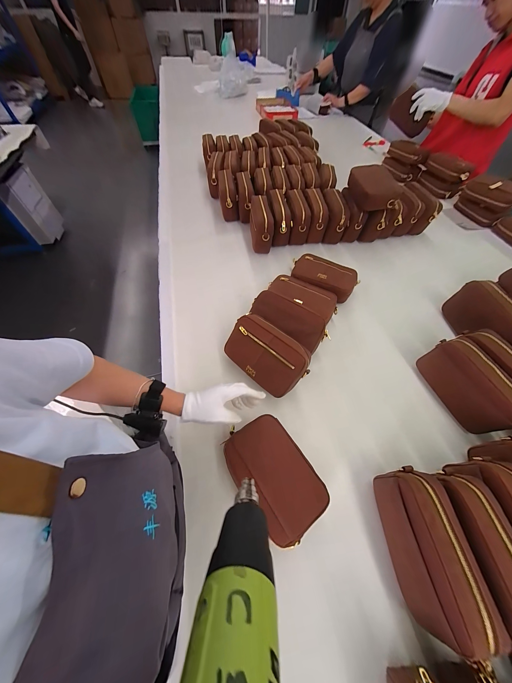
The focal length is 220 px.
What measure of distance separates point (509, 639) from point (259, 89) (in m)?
3.024

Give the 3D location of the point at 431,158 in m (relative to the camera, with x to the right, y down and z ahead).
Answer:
(0.811, -0.849, 1.018)

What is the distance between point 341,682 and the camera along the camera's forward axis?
1.030ft

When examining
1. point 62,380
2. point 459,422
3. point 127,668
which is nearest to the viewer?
point 127,668

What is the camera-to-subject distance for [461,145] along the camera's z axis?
109.3 centimetres

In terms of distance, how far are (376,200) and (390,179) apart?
59mm

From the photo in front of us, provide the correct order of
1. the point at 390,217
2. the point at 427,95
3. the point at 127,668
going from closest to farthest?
the point at 127,668, the point at 390,217, the point at 427,95

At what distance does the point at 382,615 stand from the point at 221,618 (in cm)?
35.9

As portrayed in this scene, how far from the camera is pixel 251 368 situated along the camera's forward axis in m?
0.505

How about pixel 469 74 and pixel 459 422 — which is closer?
pixel 459 422

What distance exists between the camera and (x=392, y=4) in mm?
1236

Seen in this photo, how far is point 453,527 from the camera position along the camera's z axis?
1.025 feet

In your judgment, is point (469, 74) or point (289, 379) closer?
point (289, 379)

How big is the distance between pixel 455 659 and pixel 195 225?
1.218 meters

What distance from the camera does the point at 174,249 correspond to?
0.799 metres

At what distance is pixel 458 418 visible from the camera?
1.616 ft

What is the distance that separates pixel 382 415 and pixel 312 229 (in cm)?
62.8

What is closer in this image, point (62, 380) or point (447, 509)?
point (62, 380)

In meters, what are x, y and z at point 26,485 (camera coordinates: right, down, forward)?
(-0.151, 0.095, 0.144)

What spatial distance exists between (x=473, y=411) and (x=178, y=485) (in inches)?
24.09

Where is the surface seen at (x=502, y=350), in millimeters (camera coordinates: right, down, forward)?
(505, 19, 450)

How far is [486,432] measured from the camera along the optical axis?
1.499 ft

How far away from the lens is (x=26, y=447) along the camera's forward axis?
0.153 m
